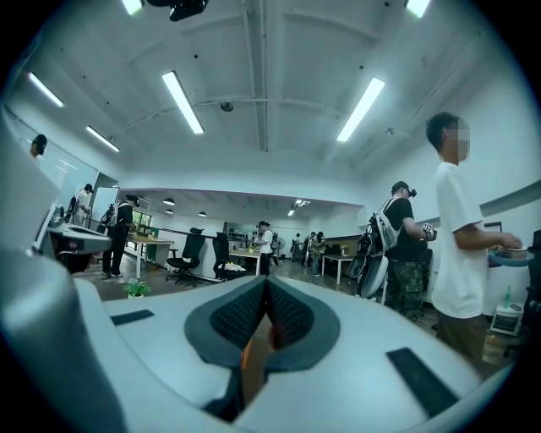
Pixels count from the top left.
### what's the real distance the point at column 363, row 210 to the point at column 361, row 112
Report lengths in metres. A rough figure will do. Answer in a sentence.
distance from the point at column 363, row 210 to the point at column 361, row 112 is roughly 2.44 metres

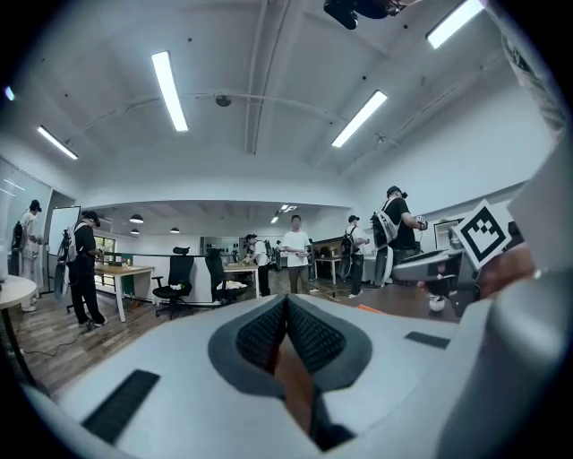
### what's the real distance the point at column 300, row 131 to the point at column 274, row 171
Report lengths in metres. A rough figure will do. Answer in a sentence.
distance from the point at column 300, row 131 to the point at column 274, row 171 is roughly 1.07 metres

